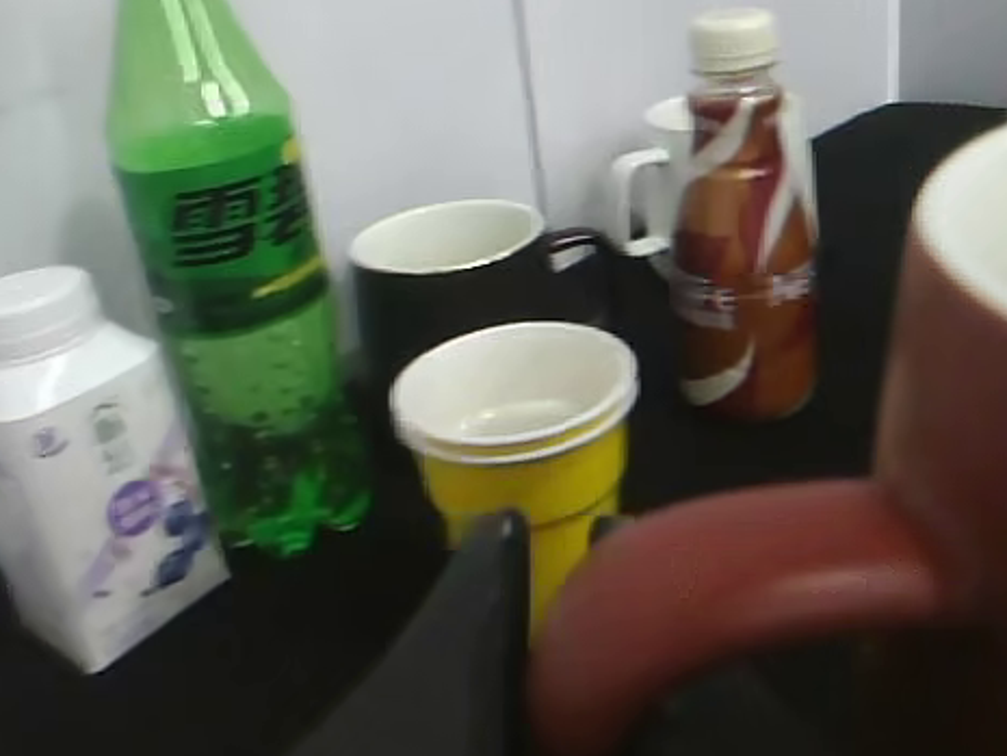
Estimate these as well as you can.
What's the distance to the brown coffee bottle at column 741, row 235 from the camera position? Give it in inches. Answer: 16.3 in
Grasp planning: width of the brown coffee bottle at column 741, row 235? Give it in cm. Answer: 5.7 cm
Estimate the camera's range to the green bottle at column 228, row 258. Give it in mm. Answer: 342 mm
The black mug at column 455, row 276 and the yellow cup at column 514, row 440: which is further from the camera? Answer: the black mug
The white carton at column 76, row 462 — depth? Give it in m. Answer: 0.325 m
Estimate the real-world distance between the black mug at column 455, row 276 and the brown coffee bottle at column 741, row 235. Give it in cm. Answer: 11.2 cm
